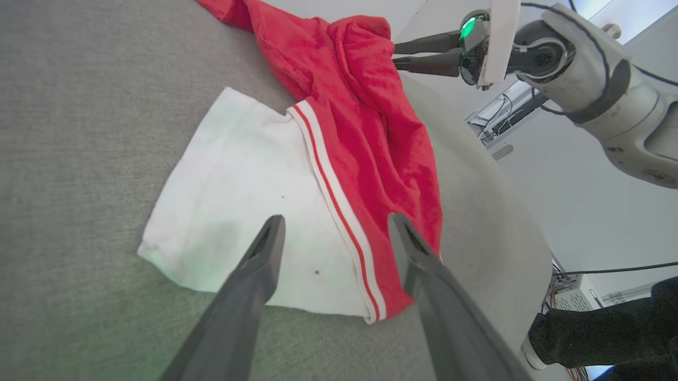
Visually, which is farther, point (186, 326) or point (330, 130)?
point (330, 130)

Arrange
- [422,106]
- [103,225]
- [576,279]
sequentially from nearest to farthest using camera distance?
1. [103,225]
2. [422,106]
3. [576,279]

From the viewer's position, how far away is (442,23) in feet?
2.516

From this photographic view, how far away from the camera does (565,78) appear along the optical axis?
26.8 centimetres

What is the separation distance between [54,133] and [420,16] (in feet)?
2.484

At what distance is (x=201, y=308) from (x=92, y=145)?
9.5 centimetres

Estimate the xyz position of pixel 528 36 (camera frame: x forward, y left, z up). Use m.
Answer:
(0.258, -0.195, 0.150)

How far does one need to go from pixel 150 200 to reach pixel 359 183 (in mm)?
135

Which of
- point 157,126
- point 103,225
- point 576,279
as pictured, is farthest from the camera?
point 576,279

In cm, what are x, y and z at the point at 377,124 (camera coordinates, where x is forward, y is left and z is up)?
(24.2, -3.7, 5.4)

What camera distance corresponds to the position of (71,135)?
120 millimetres

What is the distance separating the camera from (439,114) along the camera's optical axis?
1.493 ft

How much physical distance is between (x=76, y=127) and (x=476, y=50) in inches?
13.24

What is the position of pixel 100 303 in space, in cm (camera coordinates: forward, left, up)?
(9.7, 9.2, -4.7)

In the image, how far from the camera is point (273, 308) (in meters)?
0.135

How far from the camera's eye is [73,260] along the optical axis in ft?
0.323

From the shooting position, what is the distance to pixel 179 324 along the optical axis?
0.357ft

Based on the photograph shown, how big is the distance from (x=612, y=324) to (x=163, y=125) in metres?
1.023

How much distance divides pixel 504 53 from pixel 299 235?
26.0 cm

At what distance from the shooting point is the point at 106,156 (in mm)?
124

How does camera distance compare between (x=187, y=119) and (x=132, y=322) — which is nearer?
(x=132, y=322)

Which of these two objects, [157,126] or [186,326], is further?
[157,126]

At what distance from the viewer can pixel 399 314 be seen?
0.182 m
